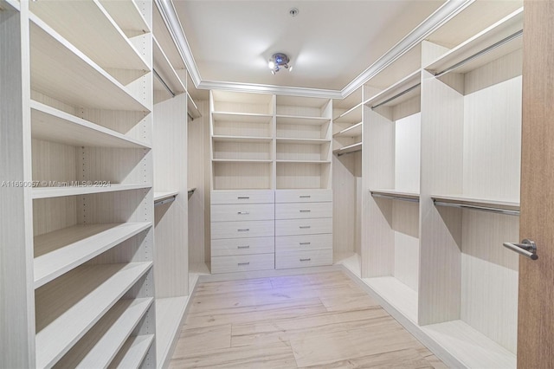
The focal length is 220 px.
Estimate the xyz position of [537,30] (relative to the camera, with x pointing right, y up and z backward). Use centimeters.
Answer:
(90, 53, -74)

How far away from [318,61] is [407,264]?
2.30 m

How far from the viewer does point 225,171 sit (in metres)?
2.90

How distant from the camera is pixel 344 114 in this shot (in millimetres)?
2812

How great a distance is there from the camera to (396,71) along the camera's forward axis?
2051 millimetres

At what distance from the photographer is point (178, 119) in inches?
80.4

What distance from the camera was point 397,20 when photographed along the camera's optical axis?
1.69 metres

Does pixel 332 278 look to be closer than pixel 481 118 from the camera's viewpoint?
No

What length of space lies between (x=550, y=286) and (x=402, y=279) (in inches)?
70.7

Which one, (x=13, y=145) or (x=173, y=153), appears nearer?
(x=13, y=145)

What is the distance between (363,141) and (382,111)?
0.40 m

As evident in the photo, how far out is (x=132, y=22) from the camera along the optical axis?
45.8 inches

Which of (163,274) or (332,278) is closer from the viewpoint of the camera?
(163,274)

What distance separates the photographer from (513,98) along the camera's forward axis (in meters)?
1.34

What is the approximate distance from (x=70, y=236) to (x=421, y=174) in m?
2.16

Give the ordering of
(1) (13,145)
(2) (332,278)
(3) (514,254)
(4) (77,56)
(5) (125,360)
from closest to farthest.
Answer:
(1) (13,145), (4) (77,56), (5) (125,360), (3) (514,254), (2) (332,278)

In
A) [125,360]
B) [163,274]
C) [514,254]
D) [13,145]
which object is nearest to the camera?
[13,145]

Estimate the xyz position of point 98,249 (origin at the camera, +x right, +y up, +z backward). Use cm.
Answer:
(-70, -25, -84)

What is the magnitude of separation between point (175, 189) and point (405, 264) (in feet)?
8.08

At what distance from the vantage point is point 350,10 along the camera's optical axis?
159 cm

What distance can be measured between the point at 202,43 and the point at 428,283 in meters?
2.75

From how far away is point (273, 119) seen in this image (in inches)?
105

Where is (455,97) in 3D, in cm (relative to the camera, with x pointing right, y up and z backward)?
(136, 66, -164)
